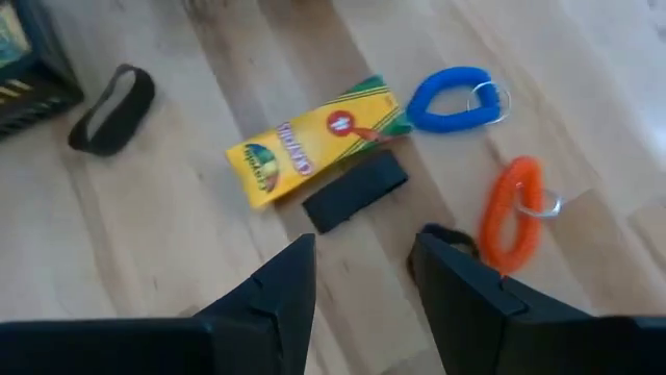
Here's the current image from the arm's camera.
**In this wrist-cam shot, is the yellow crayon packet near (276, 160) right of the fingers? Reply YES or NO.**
NO

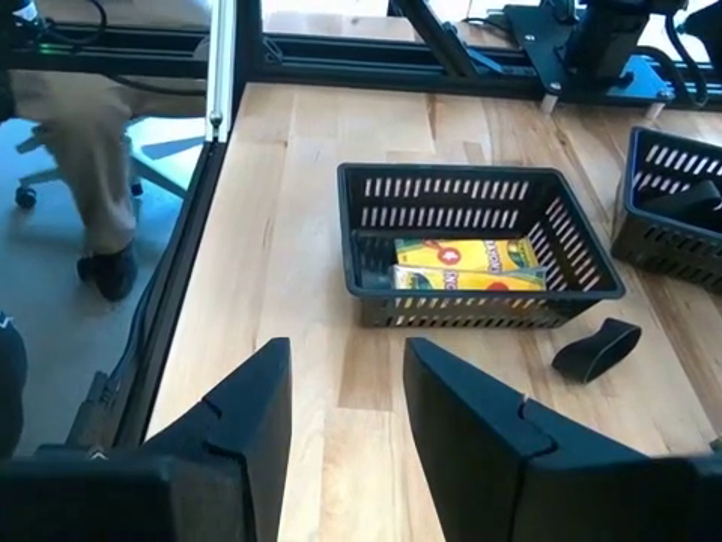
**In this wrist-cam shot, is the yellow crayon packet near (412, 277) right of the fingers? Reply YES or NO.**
YES

